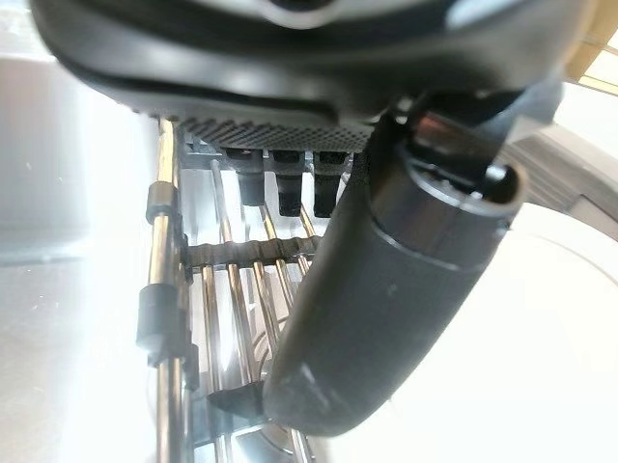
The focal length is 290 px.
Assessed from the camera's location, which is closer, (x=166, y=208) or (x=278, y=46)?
(x=278, y=46)

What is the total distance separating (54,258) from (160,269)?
319 mm

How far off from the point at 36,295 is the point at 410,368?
1.241 ft

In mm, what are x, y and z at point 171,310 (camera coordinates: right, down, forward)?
(-48, 22, 94)

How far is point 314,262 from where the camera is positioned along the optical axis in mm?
66

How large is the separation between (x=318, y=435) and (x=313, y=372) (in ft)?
0.080

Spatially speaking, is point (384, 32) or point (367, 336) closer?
point (384, 32)

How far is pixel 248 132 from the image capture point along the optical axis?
0.067m

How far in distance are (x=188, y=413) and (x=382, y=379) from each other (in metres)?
0.070

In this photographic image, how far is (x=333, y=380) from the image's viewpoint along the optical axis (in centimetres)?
6.7

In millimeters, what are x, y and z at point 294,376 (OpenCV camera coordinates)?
(-7, 33, 72)

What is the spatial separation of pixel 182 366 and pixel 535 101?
10.9cm

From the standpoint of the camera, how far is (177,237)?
0.134 meters

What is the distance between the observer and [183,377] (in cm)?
9.9

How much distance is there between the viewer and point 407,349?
0.199 ft

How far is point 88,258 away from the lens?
0.326 meters

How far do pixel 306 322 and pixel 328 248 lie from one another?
0.018m

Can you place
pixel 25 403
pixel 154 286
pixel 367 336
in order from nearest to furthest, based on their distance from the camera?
1. pixel 367 336
2. pixel 154 286
3. pixel 25 403

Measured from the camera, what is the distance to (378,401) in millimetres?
70

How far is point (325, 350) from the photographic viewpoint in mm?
65

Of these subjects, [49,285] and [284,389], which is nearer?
[284,389]

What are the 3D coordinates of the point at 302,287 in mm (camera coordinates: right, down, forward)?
(-5, 11, 70)

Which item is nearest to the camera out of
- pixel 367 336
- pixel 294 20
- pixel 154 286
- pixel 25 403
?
pixel 294 20
